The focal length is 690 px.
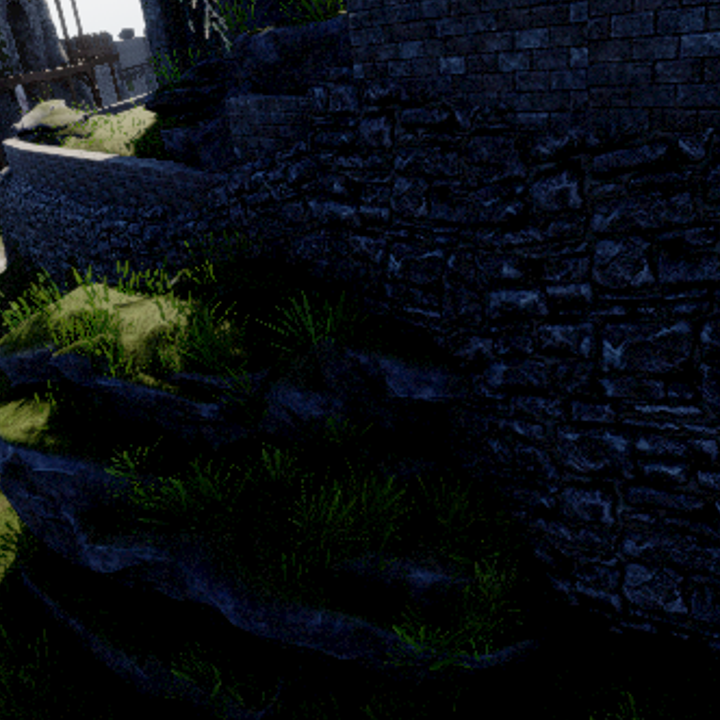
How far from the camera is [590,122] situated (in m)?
6.47

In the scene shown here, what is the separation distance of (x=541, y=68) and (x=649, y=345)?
2.71 metres

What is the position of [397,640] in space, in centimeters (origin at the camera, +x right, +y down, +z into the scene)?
(33, 283, 730)

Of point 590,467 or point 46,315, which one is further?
point 46,315

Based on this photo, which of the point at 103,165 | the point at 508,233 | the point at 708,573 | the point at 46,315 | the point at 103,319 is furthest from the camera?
the point at 103,165

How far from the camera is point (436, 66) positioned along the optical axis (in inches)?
291

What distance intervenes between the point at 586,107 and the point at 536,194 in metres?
0.89

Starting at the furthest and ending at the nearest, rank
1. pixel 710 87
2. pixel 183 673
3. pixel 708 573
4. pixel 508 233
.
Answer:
1. pixel 183 673
2. pixel 508 233
3. pixel 708 573
4. pixel 710 87

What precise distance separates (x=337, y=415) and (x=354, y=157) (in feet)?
10.6

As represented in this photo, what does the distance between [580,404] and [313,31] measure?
576 cm

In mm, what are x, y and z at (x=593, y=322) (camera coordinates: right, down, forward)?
(2154, -379, 6942)

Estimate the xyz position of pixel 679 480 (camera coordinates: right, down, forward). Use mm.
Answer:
(2766, 1044, 6654)

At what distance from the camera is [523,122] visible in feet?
22.8

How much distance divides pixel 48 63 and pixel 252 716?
152 ft

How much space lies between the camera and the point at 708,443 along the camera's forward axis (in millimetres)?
6409

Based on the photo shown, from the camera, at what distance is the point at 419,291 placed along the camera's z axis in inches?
330

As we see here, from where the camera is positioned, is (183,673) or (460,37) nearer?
(460,37)

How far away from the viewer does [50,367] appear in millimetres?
9498

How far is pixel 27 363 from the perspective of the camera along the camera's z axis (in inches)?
383

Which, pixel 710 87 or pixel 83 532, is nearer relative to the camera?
pixel 710 87

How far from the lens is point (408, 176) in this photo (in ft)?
26.5

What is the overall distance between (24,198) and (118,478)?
14.5 meters

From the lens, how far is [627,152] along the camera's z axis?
247 inches
